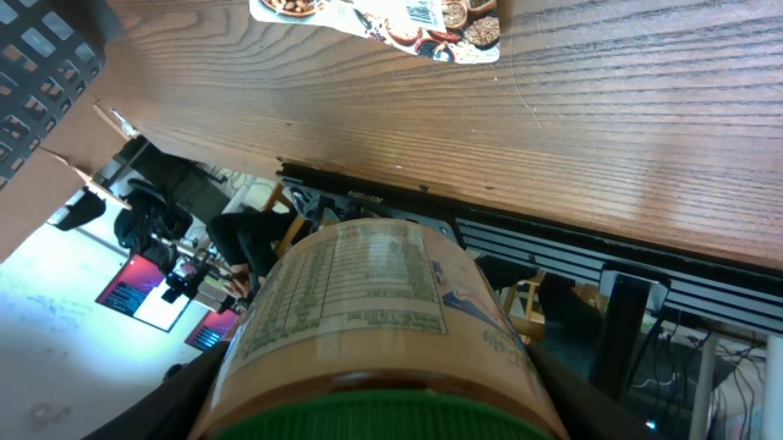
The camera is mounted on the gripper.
1. how far away is the snack bag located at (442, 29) from the camera in this shot
0.198 m.
2. How far does the camera sit from the lid?
0.055 m.
3. Horizontal alignment with the snack bag requires moving which way, left or right?
Right.
4. how much left or right till im lined up with the lid
0.003 m right.
